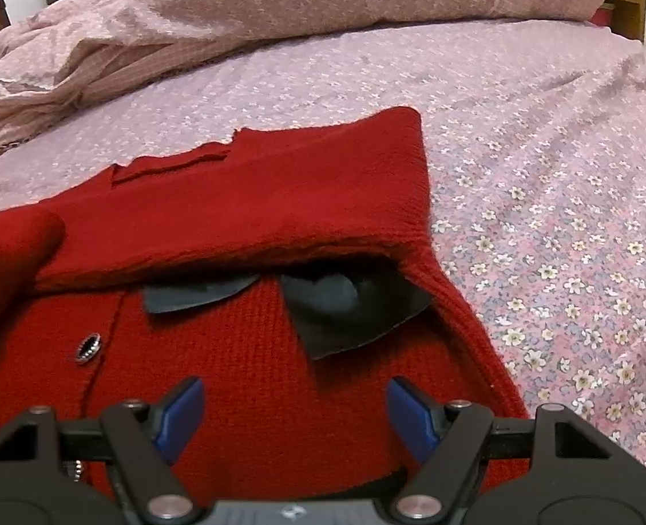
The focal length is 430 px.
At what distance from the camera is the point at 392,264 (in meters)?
0.218

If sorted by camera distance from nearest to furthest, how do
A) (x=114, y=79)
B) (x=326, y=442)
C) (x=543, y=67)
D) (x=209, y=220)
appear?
(x=326, y=442)
(x=209, y=220)
(x=543, y=67)
(x=114, y=79)

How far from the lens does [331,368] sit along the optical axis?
0.191 m

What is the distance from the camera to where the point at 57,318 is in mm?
243

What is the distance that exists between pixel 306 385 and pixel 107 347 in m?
0.120

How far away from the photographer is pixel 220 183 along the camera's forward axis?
0.311 m

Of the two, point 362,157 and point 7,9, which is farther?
point 7,9

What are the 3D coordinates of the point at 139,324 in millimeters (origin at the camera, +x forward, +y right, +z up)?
(230, -106, -35)

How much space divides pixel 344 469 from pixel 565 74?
0.484m

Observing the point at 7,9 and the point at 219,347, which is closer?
the point at 219,347

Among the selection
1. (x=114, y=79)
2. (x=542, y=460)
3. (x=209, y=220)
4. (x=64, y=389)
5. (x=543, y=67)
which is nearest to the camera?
(x=542, y=460)

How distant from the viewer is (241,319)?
0.222 meters

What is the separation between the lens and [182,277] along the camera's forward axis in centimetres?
24.7

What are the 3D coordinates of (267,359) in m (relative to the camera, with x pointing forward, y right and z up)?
(0.201, -0.027, -0.047)

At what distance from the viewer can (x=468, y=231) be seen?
25.2 centimetres

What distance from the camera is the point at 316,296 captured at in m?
0.220

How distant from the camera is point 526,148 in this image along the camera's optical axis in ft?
0.988

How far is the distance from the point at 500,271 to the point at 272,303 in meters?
0.129

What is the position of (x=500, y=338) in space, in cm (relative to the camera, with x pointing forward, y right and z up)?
(19.7, 8.9, -3.7)

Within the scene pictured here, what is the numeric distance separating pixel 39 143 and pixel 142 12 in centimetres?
27.8

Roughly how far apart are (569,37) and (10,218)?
0.774 meters

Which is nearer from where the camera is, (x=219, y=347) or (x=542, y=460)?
(x=542, y=460)

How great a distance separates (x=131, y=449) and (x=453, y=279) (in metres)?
0.197
